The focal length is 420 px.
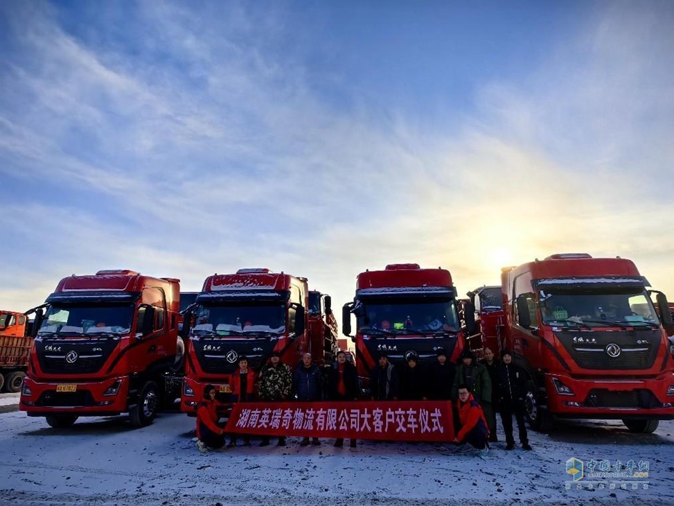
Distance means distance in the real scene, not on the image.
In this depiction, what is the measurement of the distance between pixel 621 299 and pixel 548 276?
146 centimetres

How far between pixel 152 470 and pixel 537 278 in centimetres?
855

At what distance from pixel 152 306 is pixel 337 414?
6.10 m

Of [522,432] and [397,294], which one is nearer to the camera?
[522,432]

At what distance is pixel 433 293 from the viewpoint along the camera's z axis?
10.1 metres

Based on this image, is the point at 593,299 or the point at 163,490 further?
the point at 593,299

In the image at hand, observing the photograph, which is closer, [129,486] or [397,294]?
[129,486]

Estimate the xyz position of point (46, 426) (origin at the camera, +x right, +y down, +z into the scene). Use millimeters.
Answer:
(-7542, 4509, 10922)

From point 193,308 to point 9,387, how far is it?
14.5m

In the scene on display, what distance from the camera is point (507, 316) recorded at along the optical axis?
11305 mm

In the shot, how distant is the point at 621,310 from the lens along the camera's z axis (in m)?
8.84

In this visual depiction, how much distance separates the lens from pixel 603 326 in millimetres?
8570

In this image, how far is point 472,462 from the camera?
676cm

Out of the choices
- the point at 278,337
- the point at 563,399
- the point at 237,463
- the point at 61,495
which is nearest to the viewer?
the point at 61,495

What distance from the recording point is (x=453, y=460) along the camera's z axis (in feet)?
22.7

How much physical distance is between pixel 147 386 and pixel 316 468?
20.4 ft

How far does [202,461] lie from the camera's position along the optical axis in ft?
23.3

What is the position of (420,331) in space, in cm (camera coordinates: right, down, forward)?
(192, 180, 962)

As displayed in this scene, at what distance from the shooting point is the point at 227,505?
509cm

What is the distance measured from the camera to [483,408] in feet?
26.1

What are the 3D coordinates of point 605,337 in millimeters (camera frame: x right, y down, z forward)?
(5406, 1707, 8453)

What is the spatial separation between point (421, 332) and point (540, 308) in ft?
8.58

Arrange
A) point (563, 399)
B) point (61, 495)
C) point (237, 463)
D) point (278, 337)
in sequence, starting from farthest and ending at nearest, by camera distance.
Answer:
point (278, 337)
point (563, 399)
point (237, 463)
point (61, 495)
